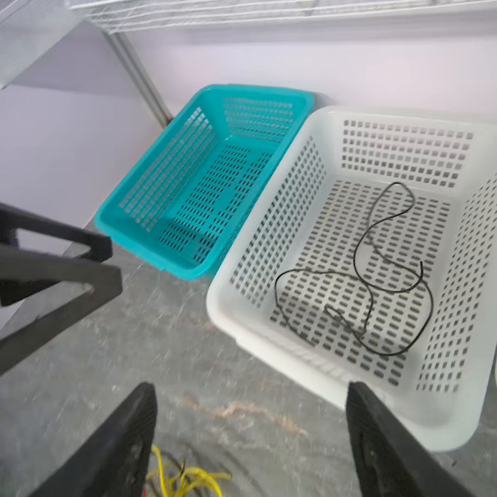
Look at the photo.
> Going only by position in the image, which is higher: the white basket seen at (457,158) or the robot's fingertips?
The white basket seen at (457,158).
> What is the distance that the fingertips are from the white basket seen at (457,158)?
416 millimeters.
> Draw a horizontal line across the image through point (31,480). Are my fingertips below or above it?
Above.
